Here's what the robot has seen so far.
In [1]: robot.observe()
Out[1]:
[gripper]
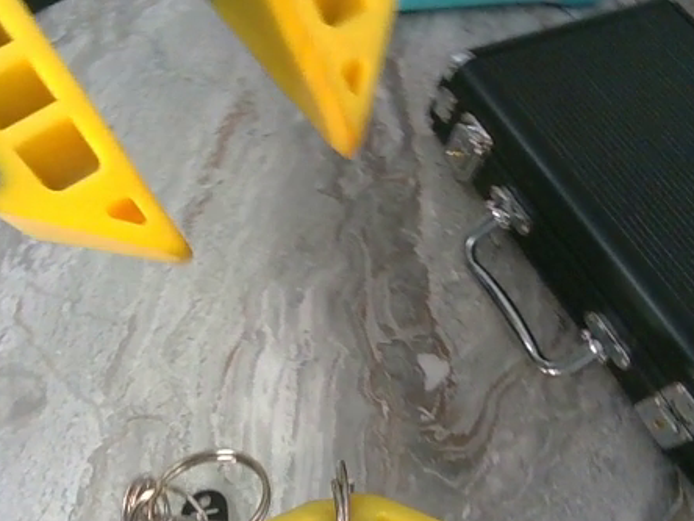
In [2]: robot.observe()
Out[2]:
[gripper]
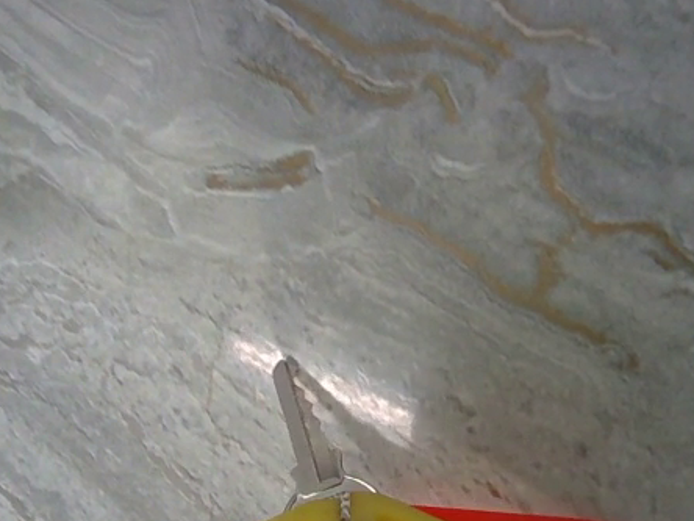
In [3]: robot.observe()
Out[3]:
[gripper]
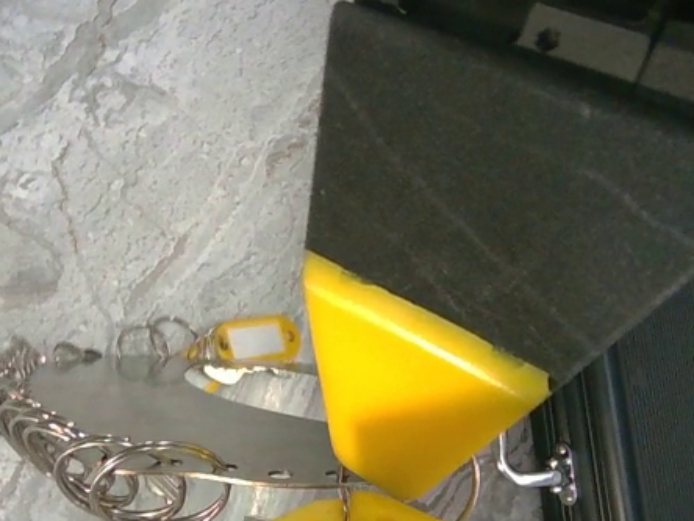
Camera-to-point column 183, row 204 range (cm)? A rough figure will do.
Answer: 28 cm
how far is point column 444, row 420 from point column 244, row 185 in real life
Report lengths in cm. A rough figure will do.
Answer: 24 cm
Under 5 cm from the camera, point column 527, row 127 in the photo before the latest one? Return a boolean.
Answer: False
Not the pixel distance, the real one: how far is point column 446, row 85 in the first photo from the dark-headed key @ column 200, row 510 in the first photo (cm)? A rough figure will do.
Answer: 29 cm
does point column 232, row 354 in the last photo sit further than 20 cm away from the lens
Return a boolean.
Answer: True
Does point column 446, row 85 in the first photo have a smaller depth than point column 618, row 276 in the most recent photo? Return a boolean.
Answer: False
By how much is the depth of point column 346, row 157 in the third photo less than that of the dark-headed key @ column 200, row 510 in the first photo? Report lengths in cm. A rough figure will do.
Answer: 20 cm
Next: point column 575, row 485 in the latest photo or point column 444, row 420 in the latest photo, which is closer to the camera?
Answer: Point column 444, row 420 in the latest photo
